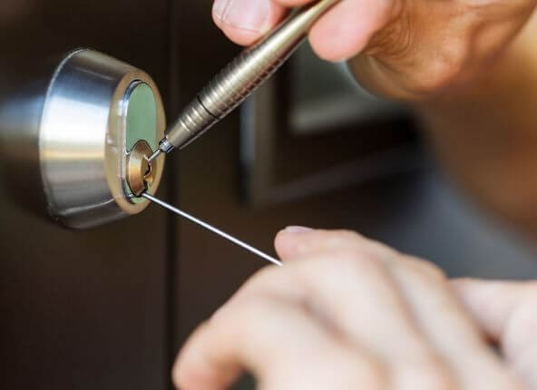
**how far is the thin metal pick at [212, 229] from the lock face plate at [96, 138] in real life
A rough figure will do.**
about 5 centimeters

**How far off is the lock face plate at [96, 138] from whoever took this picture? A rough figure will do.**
about 30 centimeters

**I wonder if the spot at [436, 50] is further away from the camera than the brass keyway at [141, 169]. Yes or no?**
yes

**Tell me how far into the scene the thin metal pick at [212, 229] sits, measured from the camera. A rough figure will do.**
about 32 centimeters

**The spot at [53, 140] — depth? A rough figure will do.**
about 29 centimeters

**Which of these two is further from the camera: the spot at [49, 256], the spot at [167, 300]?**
the spot at [167, 300]

